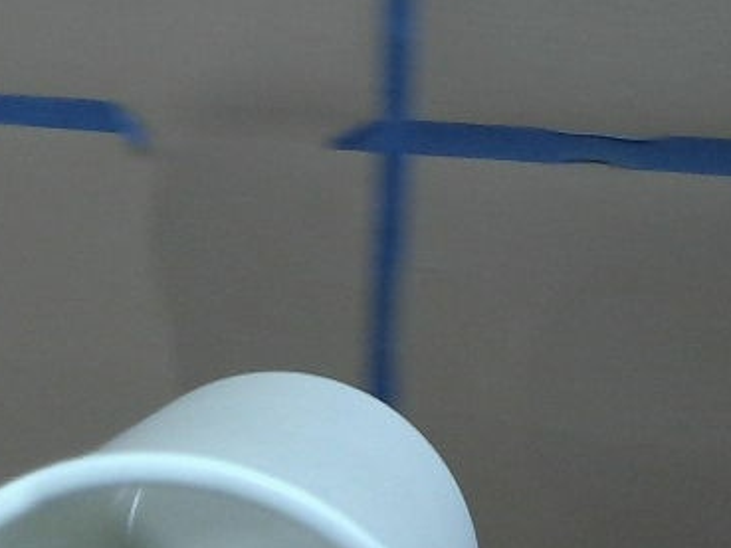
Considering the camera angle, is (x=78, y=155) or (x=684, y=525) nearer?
(x=684, y=525)

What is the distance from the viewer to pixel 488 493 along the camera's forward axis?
0.897ft

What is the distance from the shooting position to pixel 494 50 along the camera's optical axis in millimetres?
258

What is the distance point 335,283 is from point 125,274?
69 mm

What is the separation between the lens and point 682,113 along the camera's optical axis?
0.248 meters

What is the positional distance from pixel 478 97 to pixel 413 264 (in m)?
0.052

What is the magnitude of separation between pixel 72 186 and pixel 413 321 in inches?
4.66

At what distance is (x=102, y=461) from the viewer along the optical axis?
128 millimetres

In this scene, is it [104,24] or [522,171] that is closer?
[522,171]

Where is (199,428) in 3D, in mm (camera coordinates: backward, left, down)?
(-139, 25, 23)

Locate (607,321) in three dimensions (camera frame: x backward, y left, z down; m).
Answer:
(-0.259, -0.068, 0.013)

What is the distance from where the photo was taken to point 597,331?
26.0 cm

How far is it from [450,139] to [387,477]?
0.457ft

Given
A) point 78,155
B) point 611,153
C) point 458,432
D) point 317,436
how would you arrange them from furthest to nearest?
point 78,155 > point 458,432 > point 611,153 > point 317,436

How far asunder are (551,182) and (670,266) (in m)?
0.040

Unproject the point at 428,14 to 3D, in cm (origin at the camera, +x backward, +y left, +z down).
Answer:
(-26.1, -1.8, -7.5)

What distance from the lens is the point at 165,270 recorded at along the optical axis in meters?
0.291

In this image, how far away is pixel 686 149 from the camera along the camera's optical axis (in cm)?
24.8

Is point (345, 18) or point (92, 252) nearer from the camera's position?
point (345, 18)

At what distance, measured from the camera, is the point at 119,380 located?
0.981 feet

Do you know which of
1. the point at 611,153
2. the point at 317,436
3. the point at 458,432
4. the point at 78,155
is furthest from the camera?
the point at 78,155

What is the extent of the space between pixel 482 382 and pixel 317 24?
0.383ft

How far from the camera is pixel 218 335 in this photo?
0.289 m
